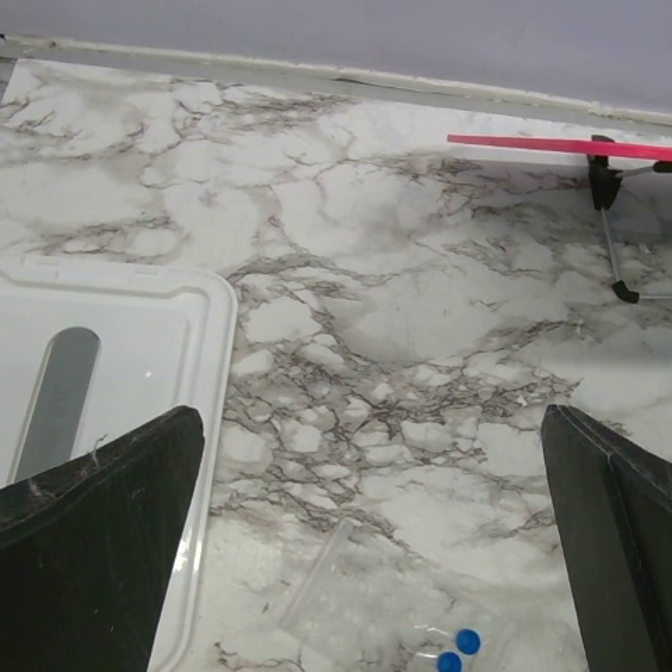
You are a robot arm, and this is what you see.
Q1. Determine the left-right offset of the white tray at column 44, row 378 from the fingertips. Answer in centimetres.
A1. 24.4 centimeters to the left

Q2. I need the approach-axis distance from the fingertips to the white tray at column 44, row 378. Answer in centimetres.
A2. 17.3 centimeters

